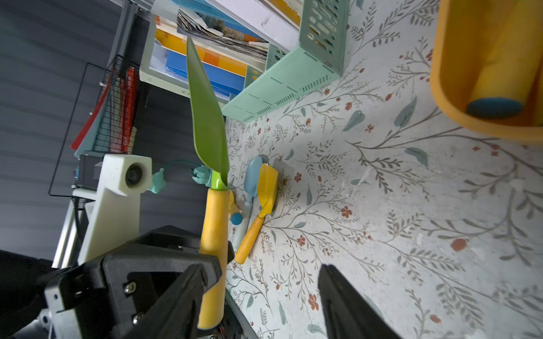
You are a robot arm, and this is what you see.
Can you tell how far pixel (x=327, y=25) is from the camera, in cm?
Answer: 28.8 centimeters, roughly.
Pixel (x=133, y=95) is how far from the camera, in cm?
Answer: Estimated at 50.5 centimeters.
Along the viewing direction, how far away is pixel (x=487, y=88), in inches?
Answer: That's 4.9 inches.
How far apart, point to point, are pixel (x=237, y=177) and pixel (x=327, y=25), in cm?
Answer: 38.4 centimeters
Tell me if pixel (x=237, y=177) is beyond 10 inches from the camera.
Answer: yes
